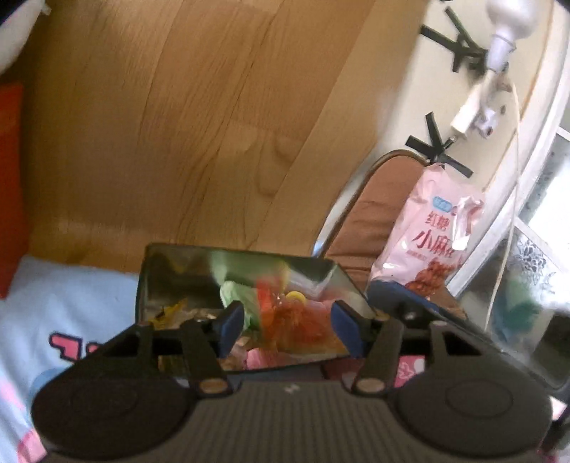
Q1. I need to know if the surface at 287,30 is closer than 8 cm to the camera.
A: Yes B: No
A1. B

Q2. The surface at 471,148: less than 70 cm from camera?
A: No B: Yes
A2. B

Q3. In this picture, how far from the camera is the surface at 113,295?
A: 15.4 cm B: 47.1 cm C: 32.5 cm D: 22.4 cm
A3. D

Q4. How far is the surface at 195,220 from the surface at 287,30?
A: 13.2 cm B: 23.8 cm C: 77.1 cm D: 42.8 cm
A4. B

Q5. Where along the depth axis is the surface at 259,193, counting from the camera?
A: 31.5 cm B: 61.5 cm
A5. A

Q6. nearer the camera? the surface at 195,220 or the surface at 500,127
A: the surface at 195,220 B: the surface at 500,127
A6. A

